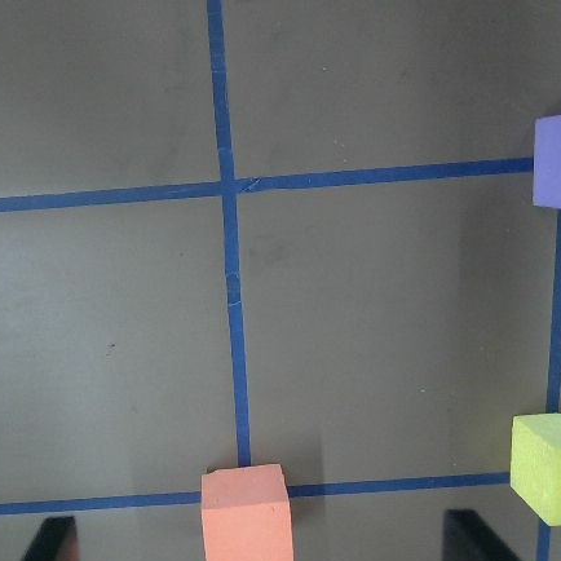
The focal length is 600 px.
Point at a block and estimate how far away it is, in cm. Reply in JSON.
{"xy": [244, 503], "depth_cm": 41.5}
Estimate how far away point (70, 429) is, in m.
0.464
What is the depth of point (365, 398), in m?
0.458
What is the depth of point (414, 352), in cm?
44.9
